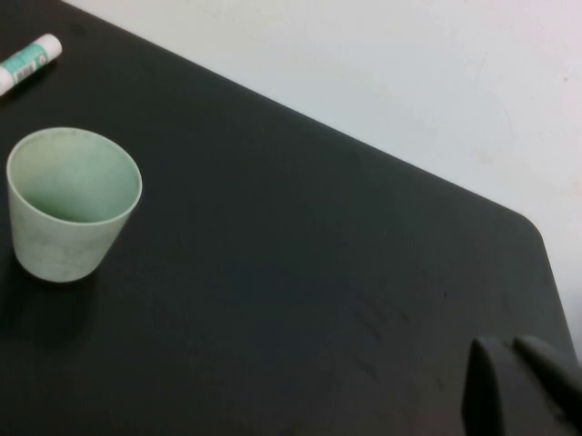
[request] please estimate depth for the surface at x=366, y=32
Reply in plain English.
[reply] The distance from the camera to the surface at x=366, y=32 is 0.604 m.
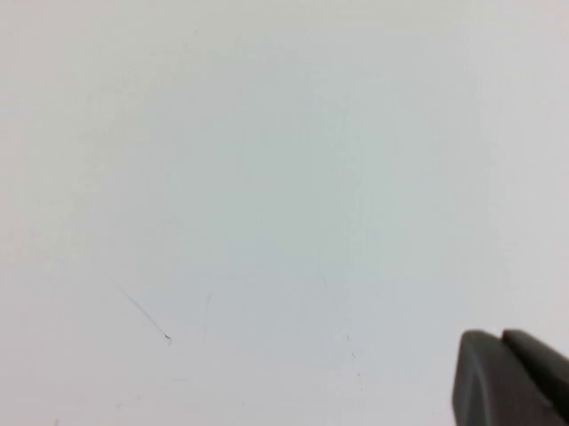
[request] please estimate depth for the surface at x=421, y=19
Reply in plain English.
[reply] The distance from the camera to the surface at x=421, y=19 is 0.389 m.
